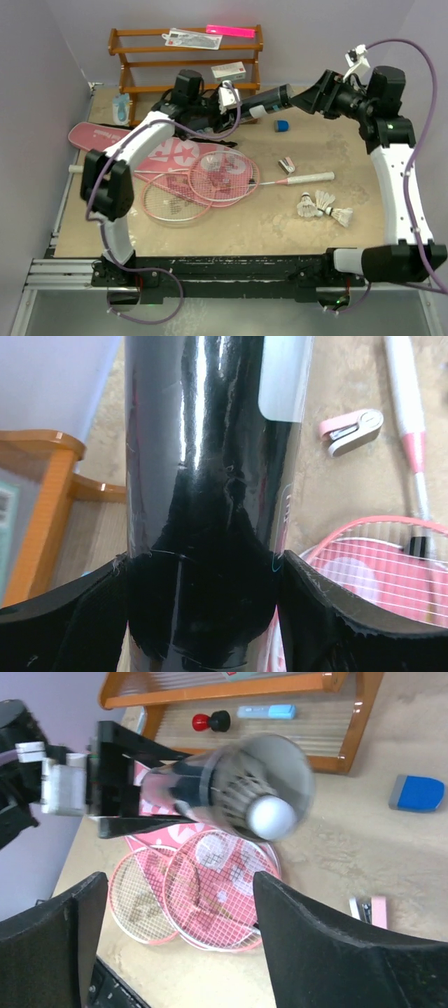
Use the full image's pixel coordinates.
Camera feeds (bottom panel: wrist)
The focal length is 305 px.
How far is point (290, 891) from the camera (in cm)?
11.2
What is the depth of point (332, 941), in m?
0.07
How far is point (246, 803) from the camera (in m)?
0.18
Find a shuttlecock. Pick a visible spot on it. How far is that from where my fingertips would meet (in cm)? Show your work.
Where the fingertips would meet: at (180, 876), depth ≈ 15.0 cm
Shuttlecock: at (270, 815), depth ≈ 17.6 cm
Ahead = object depth - fingertip depth = 17.6 - 15.0 = 2.6 cm
Right of the fingertips ≈ 5.2 cm
Down from the fingertips ≈ -3.2 cm
Total distance = sqrt(ahead^2 + right^2 + down^2) = sqrt(2.6^2 + 5.2^2 + (-3.2)^2) = 6.6 cm
